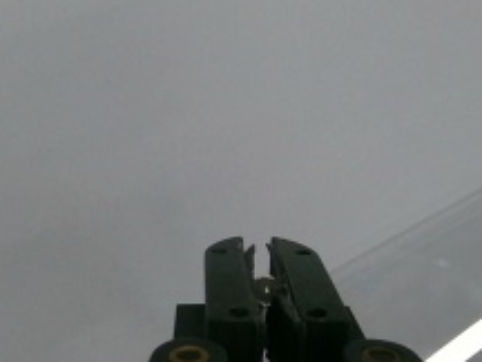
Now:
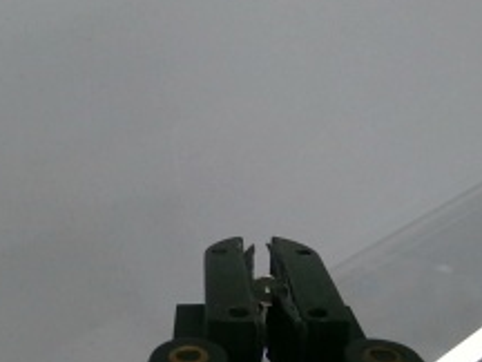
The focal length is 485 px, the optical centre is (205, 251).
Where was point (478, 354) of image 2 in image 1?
[473, 350]
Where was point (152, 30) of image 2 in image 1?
[156, 21]
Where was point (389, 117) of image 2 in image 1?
[391, 112]
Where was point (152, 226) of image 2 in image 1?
[153, 217]
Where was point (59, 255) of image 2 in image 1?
[60, 244]
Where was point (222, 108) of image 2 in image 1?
[224, 100]
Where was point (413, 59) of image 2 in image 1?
[417, 54]
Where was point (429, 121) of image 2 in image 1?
[431, 117]
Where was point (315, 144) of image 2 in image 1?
[317, 137]
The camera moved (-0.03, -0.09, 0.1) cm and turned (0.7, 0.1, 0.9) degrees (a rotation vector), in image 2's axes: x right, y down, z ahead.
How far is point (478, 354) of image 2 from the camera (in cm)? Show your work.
Same point in image 1: (473, 350)
Lens distortion: small
With the camera's turn undone = (473, 350) rotated by (-0.7, -0.1, -0.9) degrees = (474, 352)
Disparity in x = 474 − 478 = -4 px, too small to triangulate
Estimated depth ≈ 15.5 cm
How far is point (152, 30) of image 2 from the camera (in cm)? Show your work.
Same point in image 1: (156, 21)
Lens distortion: small
With the camera's turn undone = (156, 21) rotated by (-0.7, -0.1, -0.9) degrees = (152, 29)
Disparity in y = 29 − 30 = -1 px, too small to triangulate
Estimated depth ≈ 18.6 cm
